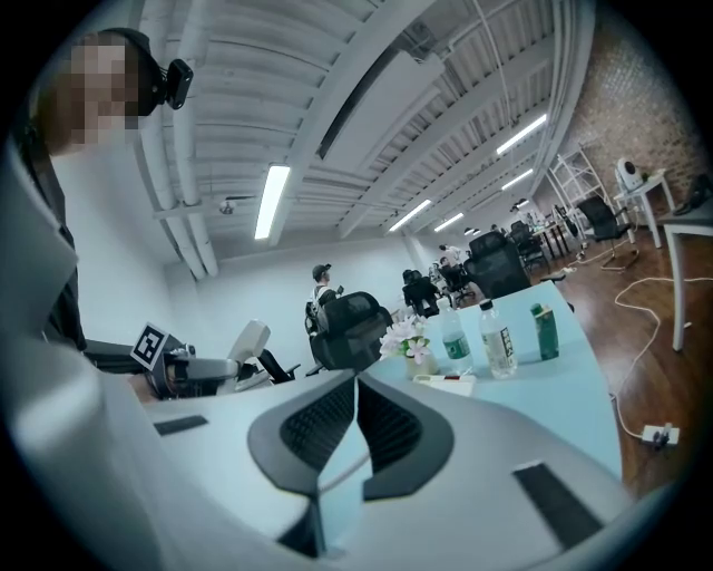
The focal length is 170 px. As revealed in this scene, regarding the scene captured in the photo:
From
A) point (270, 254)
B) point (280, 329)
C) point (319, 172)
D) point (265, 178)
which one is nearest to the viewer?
point (265, 178)

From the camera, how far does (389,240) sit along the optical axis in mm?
5010

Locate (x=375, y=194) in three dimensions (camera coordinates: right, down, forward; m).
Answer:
(0.377, -1.760, 3.045)

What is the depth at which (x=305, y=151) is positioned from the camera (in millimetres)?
1543

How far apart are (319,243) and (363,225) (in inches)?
59.37

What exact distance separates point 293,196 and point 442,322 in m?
2.541

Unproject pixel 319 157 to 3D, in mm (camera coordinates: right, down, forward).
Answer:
(-539, -1827, 2058)

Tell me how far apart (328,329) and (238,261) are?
314.1 cm

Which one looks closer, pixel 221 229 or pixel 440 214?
pixel 221 229

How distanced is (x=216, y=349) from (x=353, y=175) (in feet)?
12.782

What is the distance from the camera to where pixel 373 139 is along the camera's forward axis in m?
1.656

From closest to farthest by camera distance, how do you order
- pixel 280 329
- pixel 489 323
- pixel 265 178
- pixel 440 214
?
pixel 489 323 → pixel 265 178 → pixel 280 329 → pixel 440 214

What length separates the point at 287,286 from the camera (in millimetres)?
3253

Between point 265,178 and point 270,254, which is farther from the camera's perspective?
point 270,254

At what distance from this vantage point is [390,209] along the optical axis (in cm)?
429.9

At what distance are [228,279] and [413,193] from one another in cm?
476.1

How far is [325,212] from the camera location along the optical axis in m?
3.431

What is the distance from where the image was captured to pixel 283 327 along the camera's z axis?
9.747 feet

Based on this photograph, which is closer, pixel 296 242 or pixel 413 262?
pixel 296 242

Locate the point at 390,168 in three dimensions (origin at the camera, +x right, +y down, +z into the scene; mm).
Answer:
(616, -2114, 2689)

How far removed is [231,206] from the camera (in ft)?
5.486

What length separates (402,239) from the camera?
5385 mm

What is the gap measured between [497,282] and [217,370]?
1.655 metres
